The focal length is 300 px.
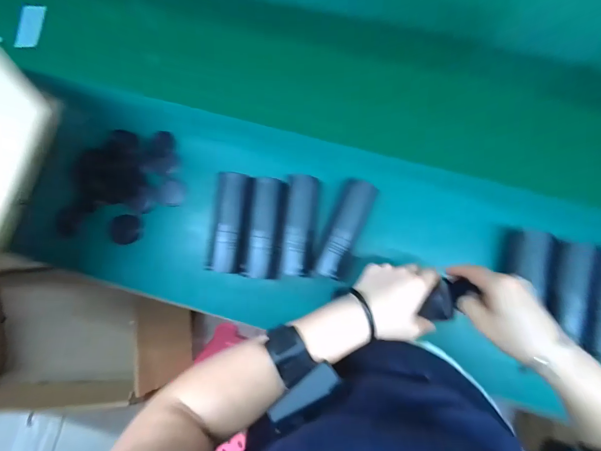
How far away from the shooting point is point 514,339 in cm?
29.1

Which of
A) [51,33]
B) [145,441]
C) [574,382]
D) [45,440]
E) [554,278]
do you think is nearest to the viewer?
[145,441]

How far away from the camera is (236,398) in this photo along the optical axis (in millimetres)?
275

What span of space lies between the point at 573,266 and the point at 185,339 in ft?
3.264

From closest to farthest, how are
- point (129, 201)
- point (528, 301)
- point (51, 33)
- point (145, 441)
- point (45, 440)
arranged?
point (145, 441) → point (528, 301) → point (129, 201) → point (51, 33) → point (45, 440)

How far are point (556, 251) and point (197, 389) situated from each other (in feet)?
1.737

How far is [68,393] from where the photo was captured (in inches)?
29.82

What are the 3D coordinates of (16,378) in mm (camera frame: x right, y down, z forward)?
(-895, 480, 954)

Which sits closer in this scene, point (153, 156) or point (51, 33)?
point (153, 156)

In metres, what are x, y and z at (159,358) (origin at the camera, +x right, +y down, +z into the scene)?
(-0.424, 0.399, 0.910)

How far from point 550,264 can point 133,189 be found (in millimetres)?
688

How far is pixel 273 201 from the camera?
49.2 cm

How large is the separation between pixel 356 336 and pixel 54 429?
1.572m

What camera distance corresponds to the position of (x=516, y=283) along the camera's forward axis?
0.304 m

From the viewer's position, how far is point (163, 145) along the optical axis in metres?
0.543

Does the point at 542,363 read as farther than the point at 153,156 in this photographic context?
No

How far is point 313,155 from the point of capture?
0.694 m

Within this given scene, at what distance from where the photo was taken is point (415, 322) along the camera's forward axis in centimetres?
33.9

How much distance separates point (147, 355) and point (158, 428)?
0.774m

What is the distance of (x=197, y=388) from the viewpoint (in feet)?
0.893

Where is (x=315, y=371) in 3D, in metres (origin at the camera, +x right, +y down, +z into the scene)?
(0.014, 0.135, 0.280)

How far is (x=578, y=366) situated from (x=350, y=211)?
0.314 m

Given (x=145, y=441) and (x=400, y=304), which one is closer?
(x=145, y=441)
